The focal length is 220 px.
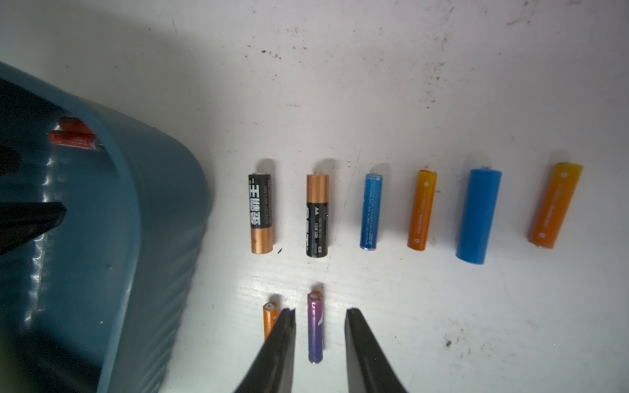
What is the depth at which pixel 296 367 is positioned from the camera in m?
0.161

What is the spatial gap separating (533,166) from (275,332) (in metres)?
0.155

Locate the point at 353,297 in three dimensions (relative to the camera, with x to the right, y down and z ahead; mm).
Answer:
(26, 63, 148)

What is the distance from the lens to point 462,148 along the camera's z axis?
0.419ft

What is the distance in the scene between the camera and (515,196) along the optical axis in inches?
4.96

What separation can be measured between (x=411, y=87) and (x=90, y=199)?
0.242m

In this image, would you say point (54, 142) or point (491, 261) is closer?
point (491, 261)

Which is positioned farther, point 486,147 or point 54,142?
point 54,142

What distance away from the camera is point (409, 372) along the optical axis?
0.148 metres

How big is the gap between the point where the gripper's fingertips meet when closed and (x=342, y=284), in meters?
0.056

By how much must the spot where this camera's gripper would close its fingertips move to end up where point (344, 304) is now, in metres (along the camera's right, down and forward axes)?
(0.019, 0.018, 0.055)

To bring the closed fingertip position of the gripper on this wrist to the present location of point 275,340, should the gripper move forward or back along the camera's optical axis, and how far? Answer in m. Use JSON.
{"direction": "back", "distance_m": 0.020}

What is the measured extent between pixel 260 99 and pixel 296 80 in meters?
0.026

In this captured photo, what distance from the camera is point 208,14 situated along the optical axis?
0.142 metres

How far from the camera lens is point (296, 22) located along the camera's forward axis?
0.134 metres

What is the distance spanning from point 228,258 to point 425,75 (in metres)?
0.168

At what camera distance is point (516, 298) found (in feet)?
0.433

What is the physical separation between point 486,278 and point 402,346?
0.067 m

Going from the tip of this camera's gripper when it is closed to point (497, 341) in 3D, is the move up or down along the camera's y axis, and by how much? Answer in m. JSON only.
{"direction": "down", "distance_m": 0.034}

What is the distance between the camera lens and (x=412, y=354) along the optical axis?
14.6 cm

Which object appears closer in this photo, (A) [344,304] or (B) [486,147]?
(B) [486,147]

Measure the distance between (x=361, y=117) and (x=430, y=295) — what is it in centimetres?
11.3

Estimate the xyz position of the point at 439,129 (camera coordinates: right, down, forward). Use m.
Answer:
(0.073, -0.036, 0.128)

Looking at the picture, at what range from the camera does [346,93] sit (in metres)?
0.134

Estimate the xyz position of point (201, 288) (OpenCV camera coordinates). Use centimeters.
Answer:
(-8.6, 6.5, 16.6)
